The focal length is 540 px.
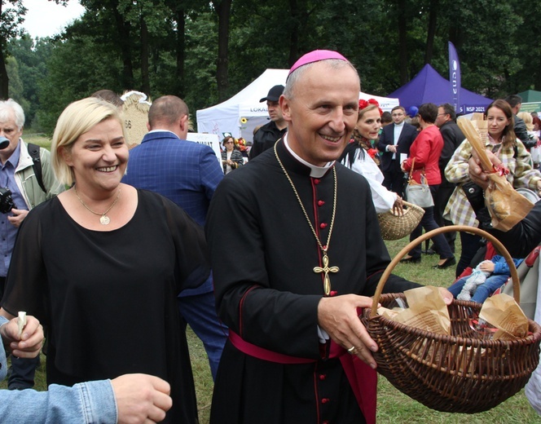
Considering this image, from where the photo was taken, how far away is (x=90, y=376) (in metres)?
2.31

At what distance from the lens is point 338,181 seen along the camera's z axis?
6.87 feet

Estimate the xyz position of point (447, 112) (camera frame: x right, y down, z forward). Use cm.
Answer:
(265, -149, 802)

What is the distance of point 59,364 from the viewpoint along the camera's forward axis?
7.47 feet

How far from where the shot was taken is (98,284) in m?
2.25

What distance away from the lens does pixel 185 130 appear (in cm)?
409

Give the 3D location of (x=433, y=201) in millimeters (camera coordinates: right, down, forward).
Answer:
(2444, -152, 8023)

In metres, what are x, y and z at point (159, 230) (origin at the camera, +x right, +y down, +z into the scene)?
(-0.50, 0.08, 2.43)

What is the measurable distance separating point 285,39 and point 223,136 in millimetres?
14425

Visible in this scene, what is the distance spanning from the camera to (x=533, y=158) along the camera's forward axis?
7.51 m

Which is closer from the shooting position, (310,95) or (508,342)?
(508,342)

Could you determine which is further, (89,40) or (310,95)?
(89,40)

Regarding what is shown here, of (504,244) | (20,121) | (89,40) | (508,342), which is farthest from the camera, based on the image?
(89,40)

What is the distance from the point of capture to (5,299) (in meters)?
2.28

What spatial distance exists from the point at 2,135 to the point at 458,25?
26593 mm

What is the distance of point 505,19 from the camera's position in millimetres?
26672

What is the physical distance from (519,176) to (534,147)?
3.44m

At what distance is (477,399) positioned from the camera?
4.77 feet

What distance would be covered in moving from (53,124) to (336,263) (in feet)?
121

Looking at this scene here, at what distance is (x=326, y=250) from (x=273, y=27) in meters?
26.2

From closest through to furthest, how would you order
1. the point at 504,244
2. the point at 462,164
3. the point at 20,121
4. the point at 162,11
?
the point at 504,244 < the point at 20,121 < the point at 462,164 < the point at 162,11

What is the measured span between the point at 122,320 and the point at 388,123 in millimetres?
9060

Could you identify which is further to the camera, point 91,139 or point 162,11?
point 162,11
